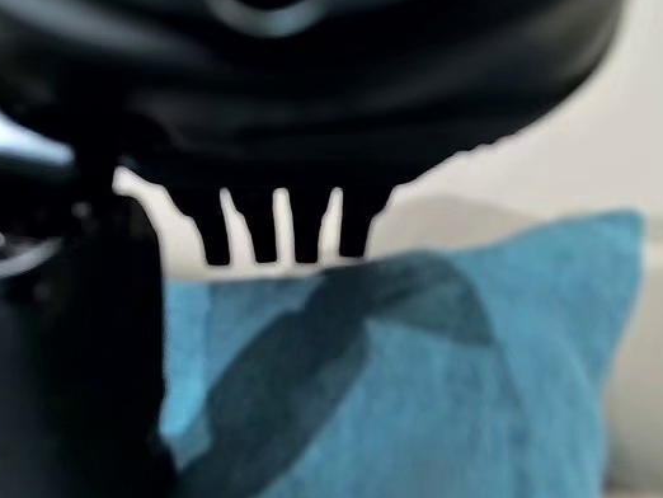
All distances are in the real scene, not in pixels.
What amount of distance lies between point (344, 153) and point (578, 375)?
0.08 m

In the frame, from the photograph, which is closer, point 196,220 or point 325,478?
point 325,478

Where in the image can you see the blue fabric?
[471, 436]

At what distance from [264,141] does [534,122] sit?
1.75 inches

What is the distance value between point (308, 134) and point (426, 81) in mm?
19

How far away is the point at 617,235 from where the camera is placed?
0.13 meters

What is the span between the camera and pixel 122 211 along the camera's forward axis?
2.49 inches

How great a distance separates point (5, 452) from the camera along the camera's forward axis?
0.191 feet

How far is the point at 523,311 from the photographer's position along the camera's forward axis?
0.10m

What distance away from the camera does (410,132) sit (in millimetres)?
65

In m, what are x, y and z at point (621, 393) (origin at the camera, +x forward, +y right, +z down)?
(0.143, 0.104, 0.052)

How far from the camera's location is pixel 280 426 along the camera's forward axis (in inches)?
3.55

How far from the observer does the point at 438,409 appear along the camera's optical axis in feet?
0.31

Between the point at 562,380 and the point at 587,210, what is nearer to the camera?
the point at 562,380

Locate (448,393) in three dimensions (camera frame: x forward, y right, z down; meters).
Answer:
(0.096, 0.029, 0.036)

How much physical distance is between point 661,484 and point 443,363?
127mm

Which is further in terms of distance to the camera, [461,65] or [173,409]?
[173,409]

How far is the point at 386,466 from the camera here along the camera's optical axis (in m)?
0.09
